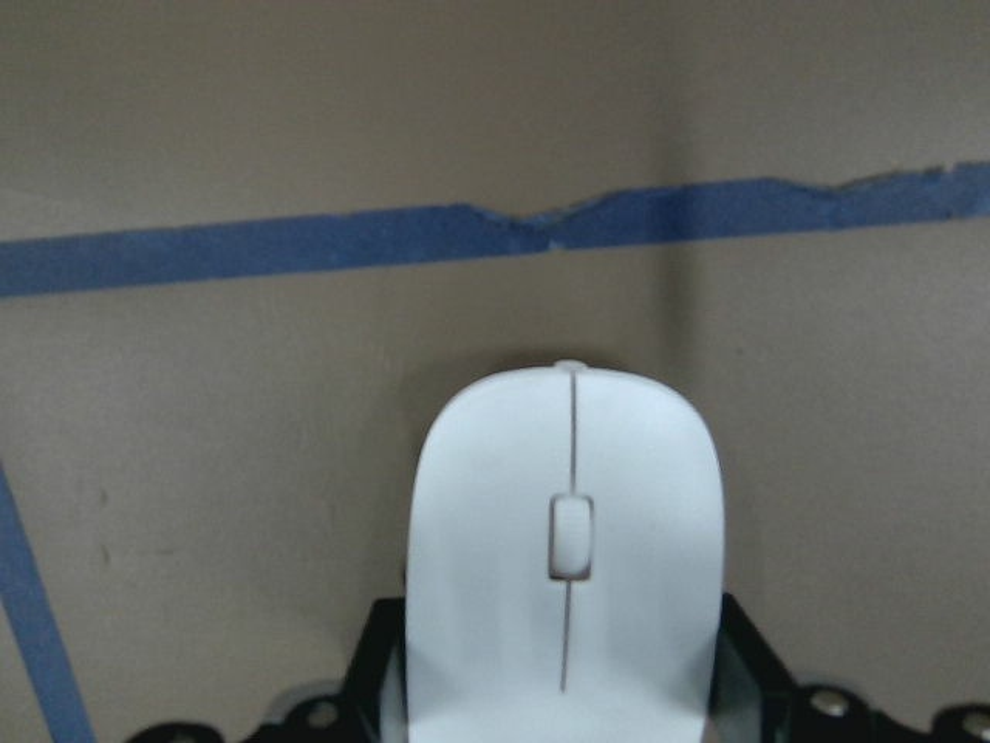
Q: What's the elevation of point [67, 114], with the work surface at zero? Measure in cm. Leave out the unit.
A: 0.0
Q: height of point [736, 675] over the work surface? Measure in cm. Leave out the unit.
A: 3.2
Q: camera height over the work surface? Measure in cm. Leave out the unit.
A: 13.1
